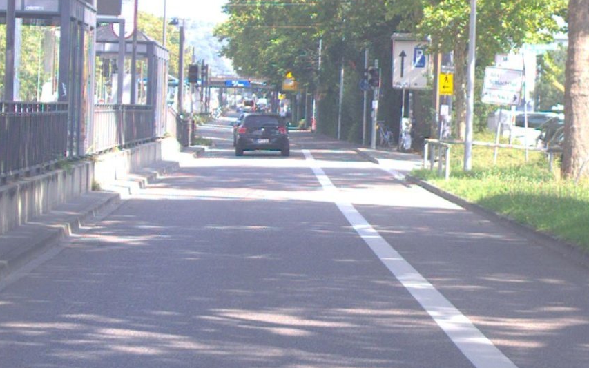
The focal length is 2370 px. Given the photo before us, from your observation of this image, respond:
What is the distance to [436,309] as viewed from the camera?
17.8 m

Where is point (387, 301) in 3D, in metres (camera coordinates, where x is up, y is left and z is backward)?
(-0.91, -0.72, -18.45)

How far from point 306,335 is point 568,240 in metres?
11.4

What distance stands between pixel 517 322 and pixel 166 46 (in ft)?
145

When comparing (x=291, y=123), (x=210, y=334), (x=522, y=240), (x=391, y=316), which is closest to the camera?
(x=210, y=334)

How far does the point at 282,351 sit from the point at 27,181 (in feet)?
39.1

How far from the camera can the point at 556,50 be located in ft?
224

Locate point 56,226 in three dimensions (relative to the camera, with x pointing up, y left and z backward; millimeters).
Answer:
(-465, 2622, -26088)

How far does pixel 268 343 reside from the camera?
15.3 m

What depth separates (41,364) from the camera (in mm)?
13968

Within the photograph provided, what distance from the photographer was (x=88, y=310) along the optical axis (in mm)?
17450

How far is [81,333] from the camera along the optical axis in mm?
15599

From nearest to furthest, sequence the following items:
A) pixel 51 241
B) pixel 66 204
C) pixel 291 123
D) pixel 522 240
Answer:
pixel 51 241
pixel 522 240
pixel 66 204
pixel 291 123

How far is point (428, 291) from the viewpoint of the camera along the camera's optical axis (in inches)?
761

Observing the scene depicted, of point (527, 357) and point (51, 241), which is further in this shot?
point (51, 241)

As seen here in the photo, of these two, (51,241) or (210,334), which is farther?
(51,241)

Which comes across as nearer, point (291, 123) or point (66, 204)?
point (66, 204)

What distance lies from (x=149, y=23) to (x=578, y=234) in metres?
28.7

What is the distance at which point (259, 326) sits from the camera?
53.2 ft

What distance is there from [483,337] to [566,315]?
1829 mm

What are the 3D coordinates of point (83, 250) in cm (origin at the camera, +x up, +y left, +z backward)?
(-68, 220, -2457)

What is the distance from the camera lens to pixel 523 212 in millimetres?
31964

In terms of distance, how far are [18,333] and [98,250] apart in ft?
28.6
